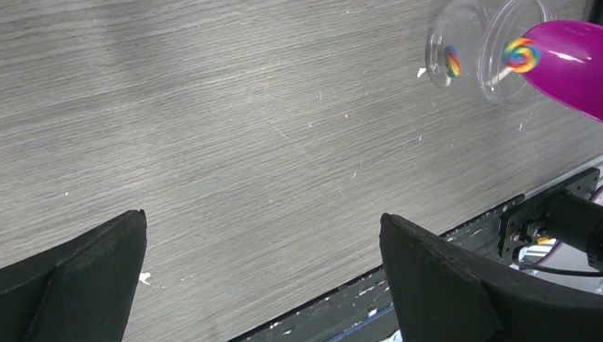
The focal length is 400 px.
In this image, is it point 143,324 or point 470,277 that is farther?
point 143,324

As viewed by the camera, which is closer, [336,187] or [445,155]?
[336,187]

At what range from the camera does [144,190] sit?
0.842 ft

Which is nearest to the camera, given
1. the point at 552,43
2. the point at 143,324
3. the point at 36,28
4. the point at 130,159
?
the point at 36,28

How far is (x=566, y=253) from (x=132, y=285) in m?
0.712

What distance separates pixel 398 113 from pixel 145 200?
0.223 metres

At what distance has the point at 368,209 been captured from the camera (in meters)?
0.381

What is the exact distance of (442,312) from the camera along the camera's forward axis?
0.099 metres

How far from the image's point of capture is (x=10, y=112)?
0.657 ft

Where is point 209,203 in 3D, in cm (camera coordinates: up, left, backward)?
(-2.4, 6.8, -28.6)

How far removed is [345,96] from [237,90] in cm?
9.3

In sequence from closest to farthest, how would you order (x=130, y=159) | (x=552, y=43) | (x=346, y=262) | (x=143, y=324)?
(x=130, y=159), (x=143, y=324), (x=552, y=43), (x=346, y=262)

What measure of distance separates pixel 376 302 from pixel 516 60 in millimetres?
272

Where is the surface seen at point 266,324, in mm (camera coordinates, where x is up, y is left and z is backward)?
(-141, 33, -365)

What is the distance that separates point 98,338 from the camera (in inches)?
4.04

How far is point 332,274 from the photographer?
1.268 feet

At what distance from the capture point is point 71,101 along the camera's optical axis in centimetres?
21.5

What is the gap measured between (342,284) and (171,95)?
0.257m

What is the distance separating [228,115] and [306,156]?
7.7cm

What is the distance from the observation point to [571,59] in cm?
31.3

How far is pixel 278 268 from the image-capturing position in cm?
34.6

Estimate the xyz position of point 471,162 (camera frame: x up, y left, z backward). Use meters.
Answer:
(0.009, -0.182, -0.442)

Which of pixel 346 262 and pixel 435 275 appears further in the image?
pixel 346 262
